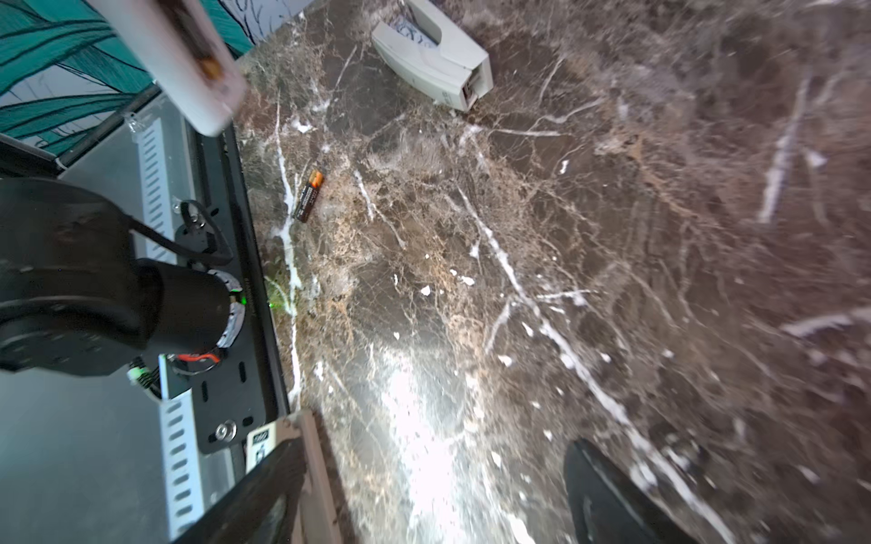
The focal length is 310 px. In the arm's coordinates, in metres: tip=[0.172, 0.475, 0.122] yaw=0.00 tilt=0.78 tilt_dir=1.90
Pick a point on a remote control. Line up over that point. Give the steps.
Remote control: pixel (188, 61)
Going straight down, the gripper lands at: (480, 412)
Offset right in the picture ≈ -0.143 m
Offset up in the picture ≈ 0.186 m
Picture right, in the arm's axes = (cos(yaw), sin(yaw)) = (cos(0.00), sin(0.00)) = (1.000, 0.000)
Picture up, in the arm's axes = (-sin(yaw), cos(yaw)) = (0.000, 1.000)
Move = offset right * picture right + offset up * picture up = -0.143 * (1.000, 0.000) + 0.186 * (0.000, 1.000) = (-0.143, 0.186) m
Goal = tip + move = (0.172, 0.475) + (-0.143, 0.186) = (0.029, 0.661) m
Length of the move = sqrt((-0.143)^2 + 0.186^2) = 0.235 m
Lined up already (within 0.02 m)? 0.235 >= 0.02, so no
